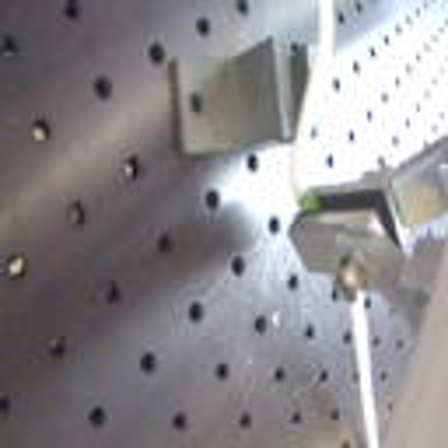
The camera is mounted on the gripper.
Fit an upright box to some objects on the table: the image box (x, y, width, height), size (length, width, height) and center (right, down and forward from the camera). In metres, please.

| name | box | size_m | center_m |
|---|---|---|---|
| metal angle bracket | [172, 38, 143, 116] | [0.049, 0.030, 0.029] | [0.008, -0.037, 0.141] |

